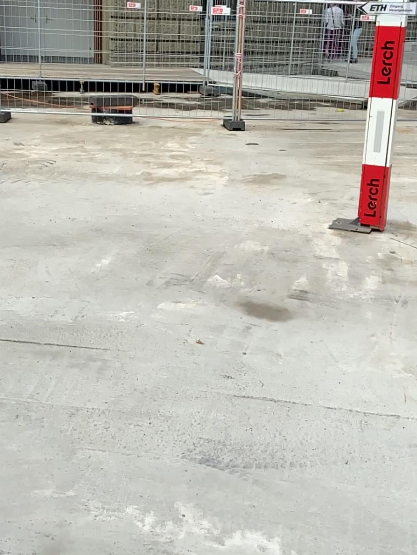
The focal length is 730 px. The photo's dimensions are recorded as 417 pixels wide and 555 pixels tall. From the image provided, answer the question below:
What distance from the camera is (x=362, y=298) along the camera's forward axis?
419cm

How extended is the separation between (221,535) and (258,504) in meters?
0.19

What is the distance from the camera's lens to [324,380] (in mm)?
3192

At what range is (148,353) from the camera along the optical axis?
3.36 meters

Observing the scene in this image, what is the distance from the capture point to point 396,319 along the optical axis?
391 cm

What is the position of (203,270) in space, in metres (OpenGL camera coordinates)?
(-0.03, 0.04, -4.46)

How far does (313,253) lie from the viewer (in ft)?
16.1

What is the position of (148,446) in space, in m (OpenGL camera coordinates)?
(-0.21, -0.60, -2.65)

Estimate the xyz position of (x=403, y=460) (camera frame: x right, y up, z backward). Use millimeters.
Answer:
(682, -638, -2643)

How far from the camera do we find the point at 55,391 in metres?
2.98

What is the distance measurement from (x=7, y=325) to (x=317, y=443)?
5.35 ft

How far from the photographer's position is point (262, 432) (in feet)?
9.11

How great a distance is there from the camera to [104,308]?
150 inches

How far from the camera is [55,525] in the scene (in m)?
2.23
